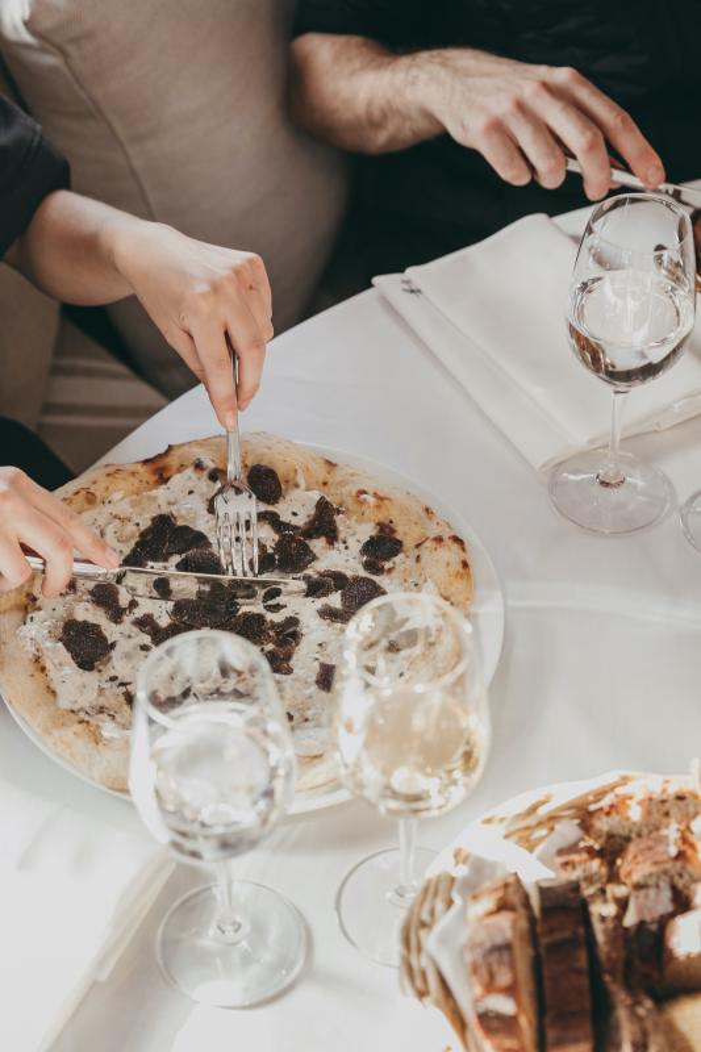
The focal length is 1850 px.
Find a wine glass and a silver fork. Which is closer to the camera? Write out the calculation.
Wine glass: pixel (405, 744), depth ≈ 88.0 cm
Silver fork: pixel (236, 516), depth ≈ 115.5 cm
Compare the depths: 88.0 < 115.5
Closer to the camera: wine glass
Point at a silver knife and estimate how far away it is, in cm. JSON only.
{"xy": [178, 581], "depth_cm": 112.6}
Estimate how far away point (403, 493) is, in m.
1.170
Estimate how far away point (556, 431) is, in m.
1.233
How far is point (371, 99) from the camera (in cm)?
161.0
